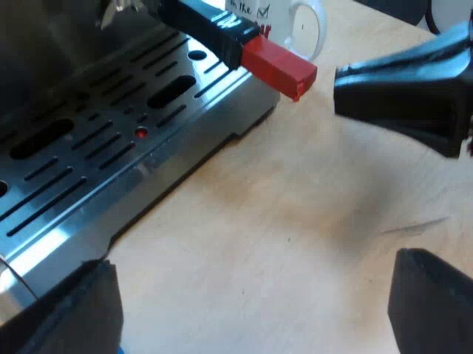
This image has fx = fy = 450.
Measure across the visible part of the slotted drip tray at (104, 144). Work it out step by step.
Physical size: about 13.4 cm
Edge pixels: (62, 86), (159, 198)
Apparent size = sqrt((159 - 62)^2 + (198 - 86)^2) = 148 px
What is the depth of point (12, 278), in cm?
28.6
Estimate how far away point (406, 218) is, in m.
0.405
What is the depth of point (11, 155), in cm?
34.7
